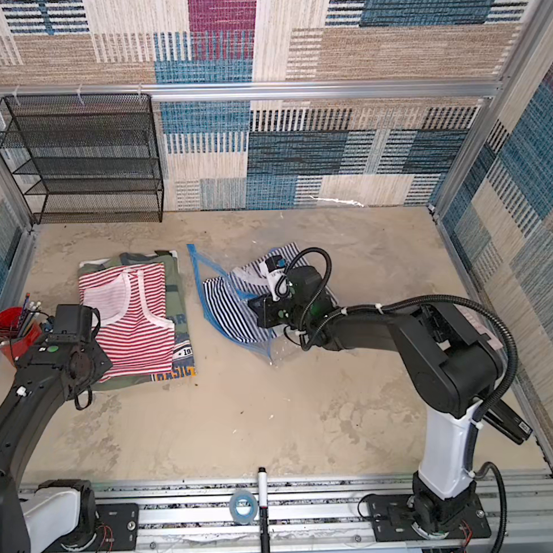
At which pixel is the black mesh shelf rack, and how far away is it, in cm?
(71, 154), 111.1 cm
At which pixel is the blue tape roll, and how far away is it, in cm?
(242, 500), 77.6 cm
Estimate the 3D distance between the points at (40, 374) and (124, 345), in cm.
36.1
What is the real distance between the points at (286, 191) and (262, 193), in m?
0.068
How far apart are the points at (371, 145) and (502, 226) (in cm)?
36.2
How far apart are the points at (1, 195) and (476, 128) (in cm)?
121.2
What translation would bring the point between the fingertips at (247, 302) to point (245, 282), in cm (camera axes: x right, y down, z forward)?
-0.2, -4.2, 6.9
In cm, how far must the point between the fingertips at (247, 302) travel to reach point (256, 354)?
12.4
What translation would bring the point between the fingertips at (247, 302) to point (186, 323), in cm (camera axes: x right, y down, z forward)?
-14.1, 5.0, 0.2
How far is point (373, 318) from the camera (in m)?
0.649
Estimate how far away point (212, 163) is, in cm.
114.7
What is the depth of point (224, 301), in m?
1.035
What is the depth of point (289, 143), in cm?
110.6
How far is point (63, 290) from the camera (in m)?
1.074
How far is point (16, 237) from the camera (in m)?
1.229
